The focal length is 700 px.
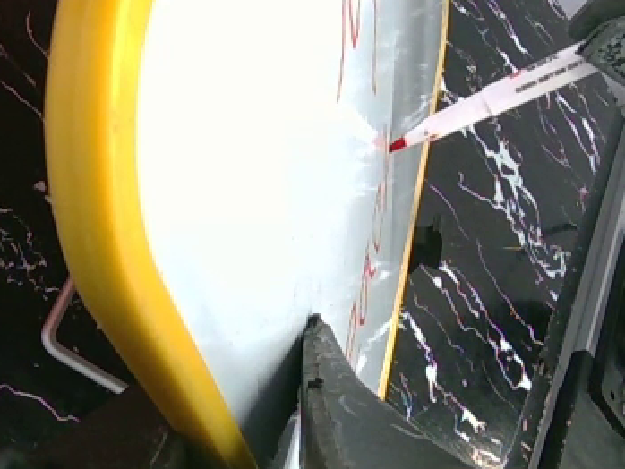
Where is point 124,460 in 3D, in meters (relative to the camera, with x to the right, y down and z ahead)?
(-0.022, 0.027, 0.080)

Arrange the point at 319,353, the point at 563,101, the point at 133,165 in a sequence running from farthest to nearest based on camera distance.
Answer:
1. the point at 563,101
2. the point at 319,353
3. the point at 133,165

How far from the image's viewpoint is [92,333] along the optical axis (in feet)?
0.84

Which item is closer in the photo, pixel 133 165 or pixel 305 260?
pixel 133 165

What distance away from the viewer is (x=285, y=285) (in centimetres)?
12.8

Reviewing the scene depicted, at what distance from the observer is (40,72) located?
27.3 centimetres

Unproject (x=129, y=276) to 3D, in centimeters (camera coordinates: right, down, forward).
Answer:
(-1.9, 0.4, 7.1)

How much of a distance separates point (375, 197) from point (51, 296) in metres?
0.12

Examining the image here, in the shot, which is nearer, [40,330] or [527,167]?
[40,330]

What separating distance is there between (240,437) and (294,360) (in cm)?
3.2

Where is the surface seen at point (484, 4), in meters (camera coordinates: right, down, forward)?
(0.134, -0.181, 0.564)

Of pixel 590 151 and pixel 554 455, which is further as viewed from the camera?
pixel 590 151

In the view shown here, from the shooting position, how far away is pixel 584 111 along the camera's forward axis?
644mm

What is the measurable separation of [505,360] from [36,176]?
1.005ft

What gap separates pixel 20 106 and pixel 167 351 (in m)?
0.21

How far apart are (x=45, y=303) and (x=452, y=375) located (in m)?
0.24

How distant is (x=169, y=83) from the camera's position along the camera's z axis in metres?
0.08

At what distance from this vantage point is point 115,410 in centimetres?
9.8

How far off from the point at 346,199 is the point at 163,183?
10.7cm

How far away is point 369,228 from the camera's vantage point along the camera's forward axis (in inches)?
8.71

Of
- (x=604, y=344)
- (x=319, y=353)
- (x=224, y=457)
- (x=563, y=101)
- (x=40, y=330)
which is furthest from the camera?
(x=563, y=101)

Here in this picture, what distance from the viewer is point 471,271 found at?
0.44 meters

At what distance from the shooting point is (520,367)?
45.1 centimetres
